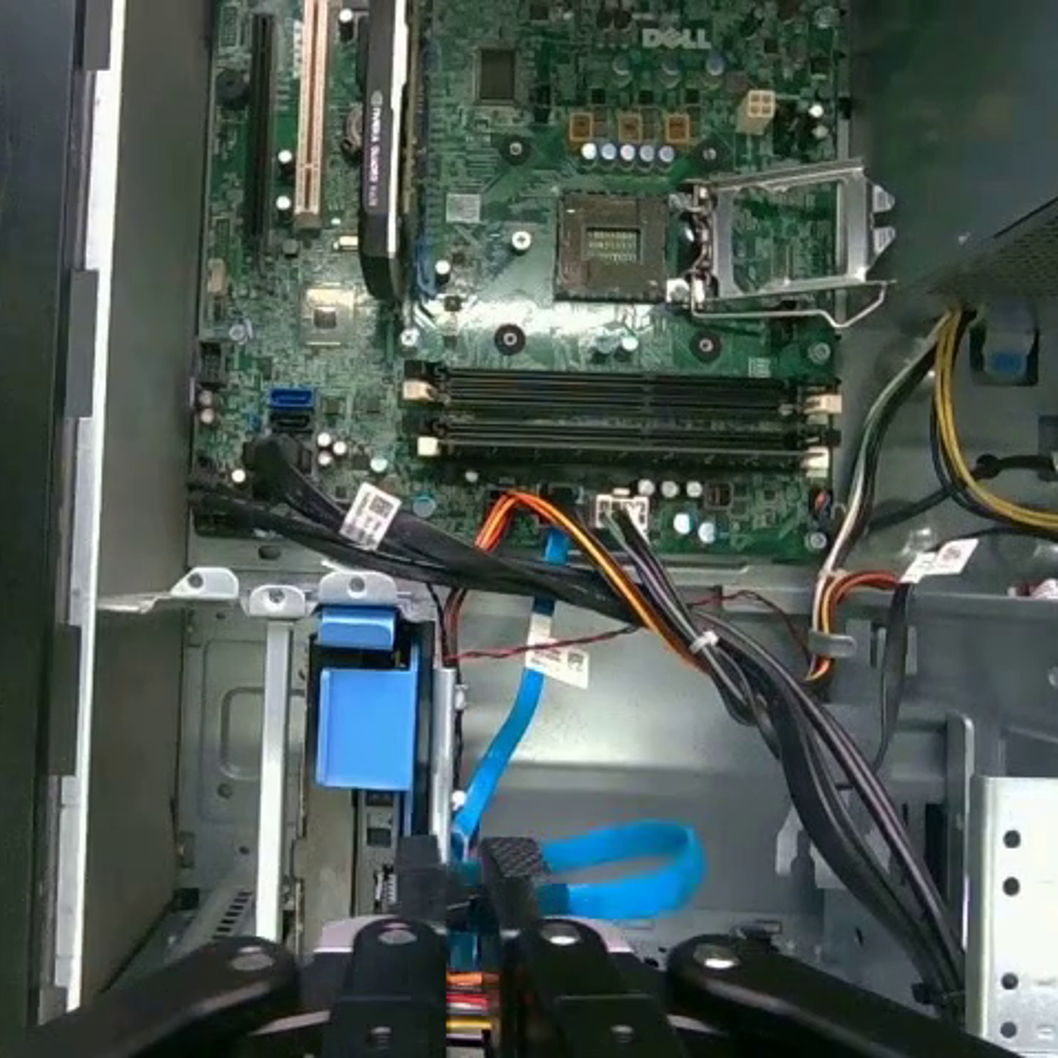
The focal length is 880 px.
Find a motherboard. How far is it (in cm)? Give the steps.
Pixel: (526, 248)
Opposite edges: (206, 245), (845, 284)
Apparent size = sqrt((845 - 206)^2 + (284 - 245)^2) = 640 px
Real size ≈ 23.7 cm
Distance from the camera = focal length * real size / apparent size = 880 * 23.7 / 640 = 32.6 cm
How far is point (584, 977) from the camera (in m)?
0.103
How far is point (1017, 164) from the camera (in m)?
0.242
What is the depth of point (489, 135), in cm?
34.0
